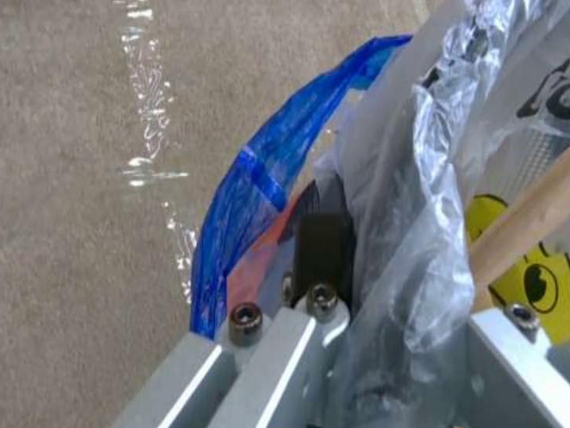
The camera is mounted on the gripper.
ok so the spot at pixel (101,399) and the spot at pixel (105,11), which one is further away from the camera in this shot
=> The spot at pixel (105,11)
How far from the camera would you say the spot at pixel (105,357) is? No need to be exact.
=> 369 mm
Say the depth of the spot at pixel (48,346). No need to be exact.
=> 352 mm
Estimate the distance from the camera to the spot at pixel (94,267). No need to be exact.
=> 384 mm
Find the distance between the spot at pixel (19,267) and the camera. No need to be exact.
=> 360 mm
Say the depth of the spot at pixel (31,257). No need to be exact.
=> 365 mm
